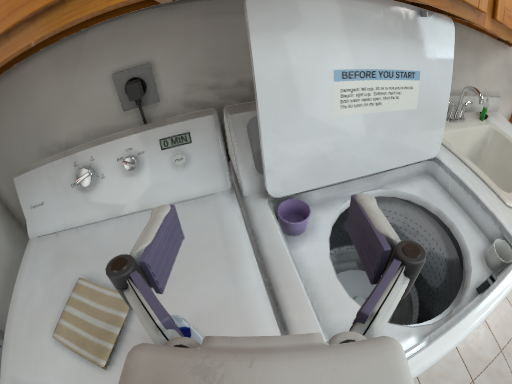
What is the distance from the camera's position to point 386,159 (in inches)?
22.49

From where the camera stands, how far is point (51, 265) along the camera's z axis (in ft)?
1.466

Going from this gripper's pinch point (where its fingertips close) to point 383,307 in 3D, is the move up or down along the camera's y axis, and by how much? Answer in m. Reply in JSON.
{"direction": "down", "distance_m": 0.025}

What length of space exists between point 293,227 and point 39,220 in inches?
28.05

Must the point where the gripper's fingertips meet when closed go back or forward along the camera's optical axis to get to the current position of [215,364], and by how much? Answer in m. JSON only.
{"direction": "back", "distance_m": 0.090}

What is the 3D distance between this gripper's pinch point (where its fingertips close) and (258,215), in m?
0.386

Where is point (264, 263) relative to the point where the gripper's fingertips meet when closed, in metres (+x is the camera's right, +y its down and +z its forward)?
(0.012, 0.122, 0.318)

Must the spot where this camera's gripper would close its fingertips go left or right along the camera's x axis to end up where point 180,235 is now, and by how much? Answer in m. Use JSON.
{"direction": "left", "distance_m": 0.048}

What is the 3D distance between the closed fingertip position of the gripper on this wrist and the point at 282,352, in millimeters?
90

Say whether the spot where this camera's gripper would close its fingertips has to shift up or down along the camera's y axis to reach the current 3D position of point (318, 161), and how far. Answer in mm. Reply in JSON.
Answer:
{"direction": "up", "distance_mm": 80}

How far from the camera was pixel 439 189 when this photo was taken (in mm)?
622

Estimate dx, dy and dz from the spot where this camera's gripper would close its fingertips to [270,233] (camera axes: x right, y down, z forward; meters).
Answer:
(0.025, 0.068, 0.347)

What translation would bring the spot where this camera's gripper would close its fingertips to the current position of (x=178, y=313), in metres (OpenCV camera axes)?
(-0.140, 0.198, 0.244)

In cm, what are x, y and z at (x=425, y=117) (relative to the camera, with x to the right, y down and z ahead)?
(45.6, -20.0, 53.2)

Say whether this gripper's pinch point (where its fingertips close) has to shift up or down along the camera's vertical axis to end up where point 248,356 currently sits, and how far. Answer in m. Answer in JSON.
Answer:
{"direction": "down", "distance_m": 0.024}

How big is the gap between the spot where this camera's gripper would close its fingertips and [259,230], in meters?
0.365

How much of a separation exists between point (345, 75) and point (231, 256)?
42.0 centimetres

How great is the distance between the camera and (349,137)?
508 mm

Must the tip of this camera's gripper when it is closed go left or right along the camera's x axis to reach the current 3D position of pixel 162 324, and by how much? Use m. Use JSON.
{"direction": "left", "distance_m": 0.035}

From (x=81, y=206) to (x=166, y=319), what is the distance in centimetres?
64.4
